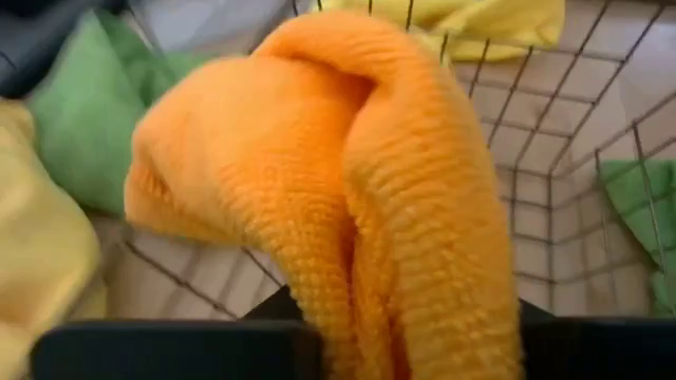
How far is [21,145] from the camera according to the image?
193 mm

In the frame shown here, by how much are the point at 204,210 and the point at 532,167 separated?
0.871ft

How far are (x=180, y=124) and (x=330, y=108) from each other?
0.129 ft

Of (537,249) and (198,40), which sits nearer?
(537,249)

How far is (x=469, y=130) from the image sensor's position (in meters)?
0.07

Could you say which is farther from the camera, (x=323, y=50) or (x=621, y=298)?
(x=621, y=298)

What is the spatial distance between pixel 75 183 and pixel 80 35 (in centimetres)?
13.8

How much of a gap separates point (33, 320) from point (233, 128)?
167mm

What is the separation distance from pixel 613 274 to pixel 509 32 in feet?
0.78

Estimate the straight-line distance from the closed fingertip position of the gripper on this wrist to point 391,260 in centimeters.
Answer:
4.8

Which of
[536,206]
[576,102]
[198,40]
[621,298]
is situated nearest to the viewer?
[621,298]

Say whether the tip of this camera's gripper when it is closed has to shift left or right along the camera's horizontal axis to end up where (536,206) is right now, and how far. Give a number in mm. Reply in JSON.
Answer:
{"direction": "right", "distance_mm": 133}

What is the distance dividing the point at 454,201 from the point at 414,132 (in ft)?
0.05

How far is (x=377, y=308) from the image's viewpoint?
0.06 m

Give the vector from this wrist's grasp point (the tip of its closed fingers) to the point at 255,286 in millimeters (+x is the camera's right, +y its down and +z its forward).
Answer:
(-66, 42, 115)

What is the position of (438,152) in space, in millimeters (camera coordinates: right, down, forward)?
(18, -7, 62)

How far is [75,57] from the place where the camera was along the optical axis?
0.27m

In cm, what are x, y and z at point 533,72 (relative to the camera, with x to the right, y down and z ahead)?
(19.1, -12.0, 33.5)

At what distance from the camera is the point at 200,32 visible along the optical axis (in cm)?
37.0

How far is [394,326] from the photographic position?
0.06 metres

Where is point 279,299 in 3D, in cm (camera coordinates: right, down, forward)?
(-1.2, 2.0, 6.6)

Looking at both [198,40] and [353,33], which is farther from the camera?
[198,40]

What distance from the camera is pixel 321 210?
2.65 inches

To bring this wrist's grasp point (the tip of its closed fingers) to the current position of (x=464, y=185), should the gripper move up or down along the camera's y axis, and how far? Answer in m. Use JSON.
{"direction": "up", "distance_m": 0.021}

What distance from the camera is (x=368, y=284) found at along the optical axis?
63 mm

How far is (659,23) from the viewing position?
1.224 ft

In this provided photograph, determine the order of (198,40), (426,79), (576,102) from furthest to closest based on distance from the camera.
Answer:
1. (198,40)
2. (576,102)
3. (426,79)
